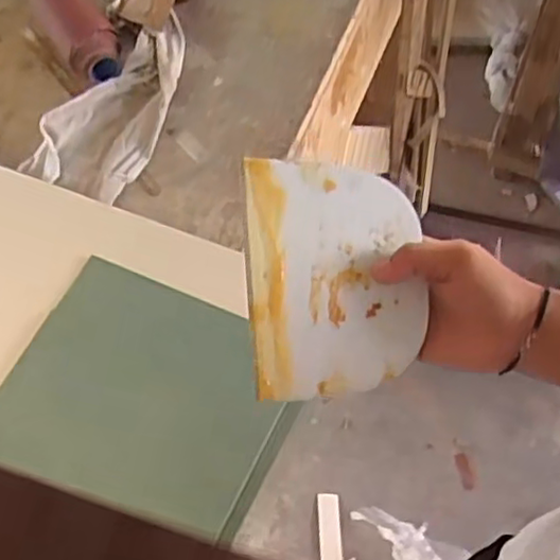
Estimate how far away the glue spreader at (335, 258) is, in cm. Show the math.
Opposite edges: (330, 164), (330, 398)
True span ≈ 14.8 cm
Span in the image = 398 − 164 = 234 px
Focal length ≈ 720 px
Distance from the camera = focal length × true span / span in the image = 720 × 14.8 / 234 = 45.5 cm
